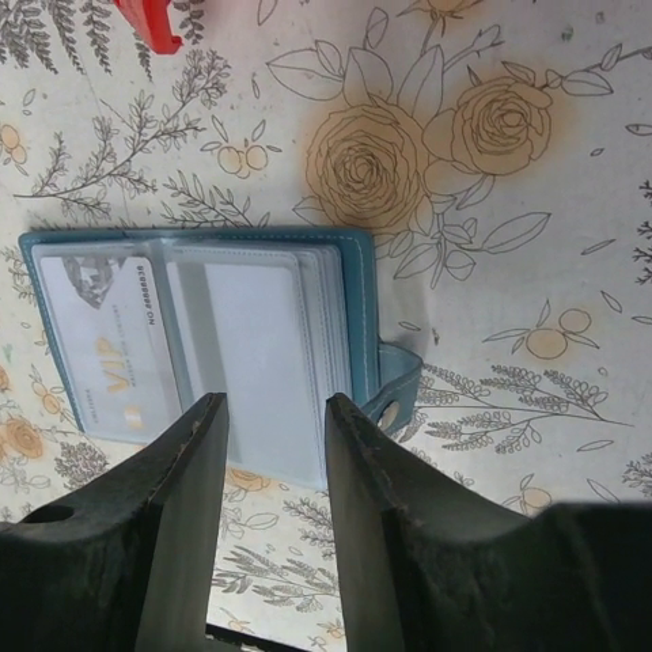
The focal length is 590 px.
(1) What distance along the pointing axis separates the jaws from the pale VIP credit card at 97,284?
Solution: Around 85 millimetres.
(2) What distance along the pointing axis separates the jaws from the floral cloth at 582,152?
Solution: Around 55 millimetres.
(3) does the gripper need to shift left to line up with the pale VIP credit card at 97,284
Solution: Yep.
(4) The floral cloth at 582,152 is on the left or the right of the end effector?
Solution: Right.
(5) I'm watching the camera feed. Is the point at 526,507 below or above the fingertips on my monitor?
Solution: Below.
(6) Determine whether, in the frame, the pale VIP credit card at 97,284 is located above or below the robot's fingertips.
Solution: Above.
